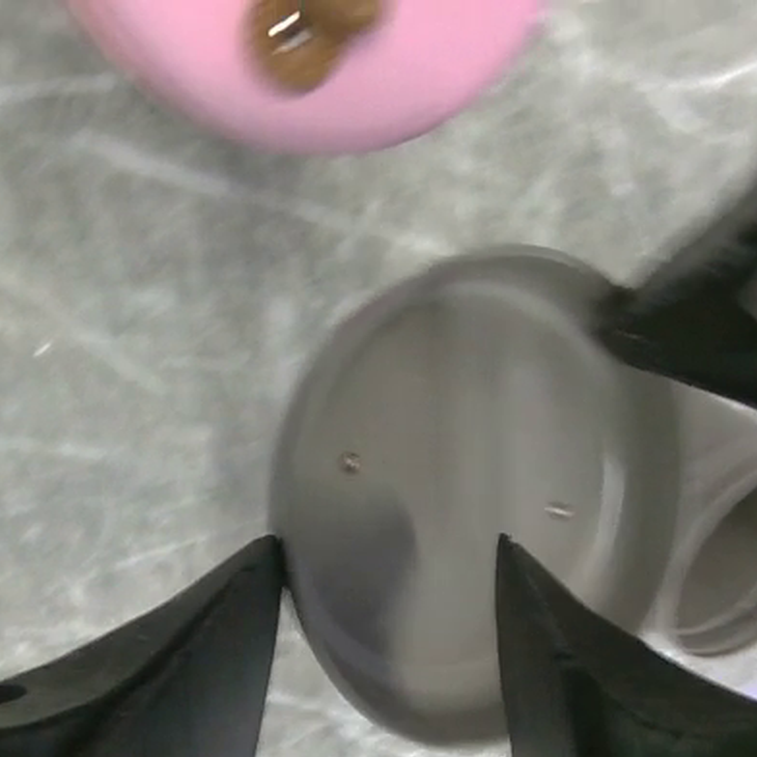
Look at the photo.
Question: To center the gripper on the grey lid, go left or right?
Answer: right

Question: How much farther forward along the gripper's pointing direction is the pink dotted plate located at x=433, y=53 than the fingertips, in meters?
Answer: It's 0.088 metres.

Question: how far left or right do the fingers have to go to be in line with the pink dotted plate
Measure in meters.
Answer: 0.009 metres to the right, more or less.

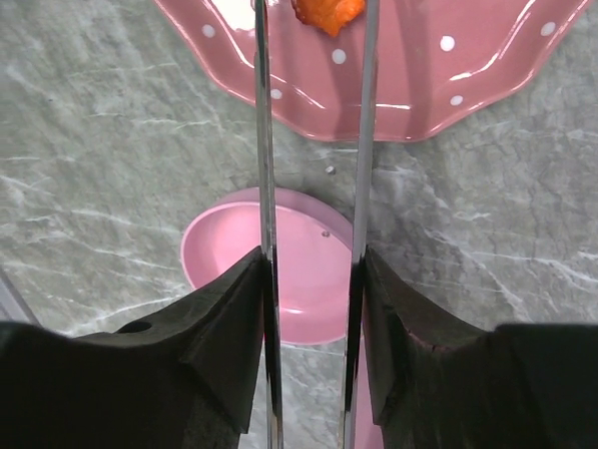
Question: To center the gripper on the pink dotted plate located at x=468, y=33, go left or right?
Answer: right

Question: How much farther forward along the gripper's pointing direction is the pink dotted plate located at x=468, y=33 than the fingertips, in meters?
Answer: It's 0.092 metres.

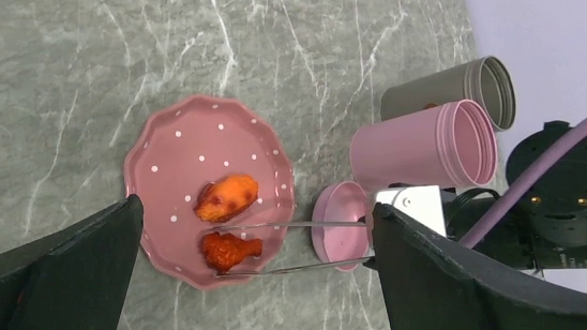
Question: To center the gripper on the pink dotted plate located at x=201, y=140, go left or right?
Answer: left

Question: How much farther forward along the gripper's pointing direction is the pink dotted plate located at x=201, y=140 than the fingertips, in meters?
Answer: It's 0.213 metres.

